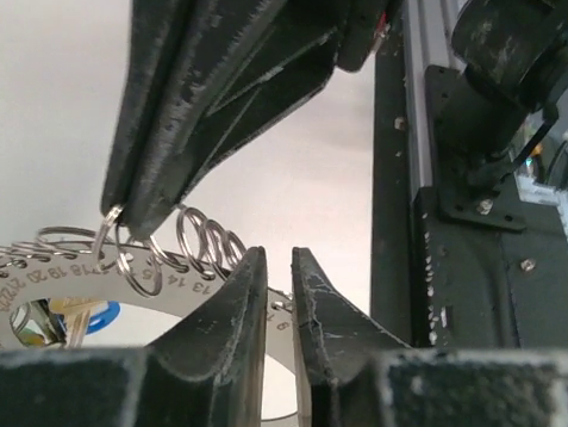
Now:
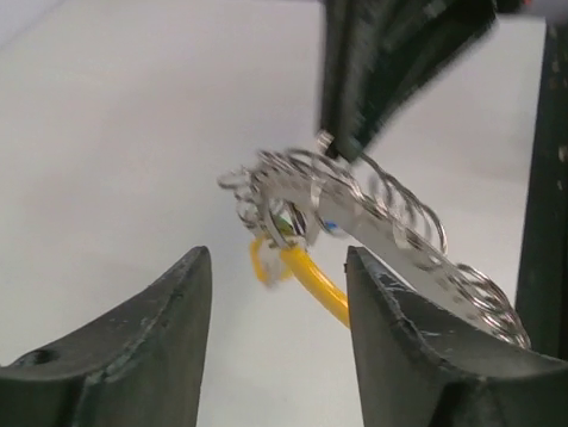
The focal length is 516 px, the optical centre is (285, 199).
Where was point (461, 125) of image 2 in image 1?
hidden
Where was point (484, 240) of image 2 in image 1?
[337, 210]
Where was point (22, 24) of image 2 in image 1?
out of view
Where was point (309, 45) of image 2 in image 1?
out of view
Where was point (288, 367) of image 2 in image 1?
hidden
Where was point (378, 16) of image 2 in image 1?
moved
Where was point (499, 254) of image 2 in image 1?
[352, 226]
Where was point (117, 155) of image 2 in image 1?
out of view
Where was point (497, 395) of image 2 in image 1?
on the gripper
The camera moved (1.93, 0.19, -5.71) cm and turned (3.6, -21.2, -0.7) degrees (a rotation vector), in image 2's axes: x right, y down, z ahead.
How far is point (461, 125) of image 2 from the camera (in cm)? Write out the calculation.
Match in image 1: hidden, so can't triangulate
Depth by eye ≈ 50.2 cm
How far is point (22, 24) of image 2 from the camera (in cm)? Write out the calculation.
Match in image 1: out of view, so can't triangulate
Depth by eye ≈ 74.6 cm
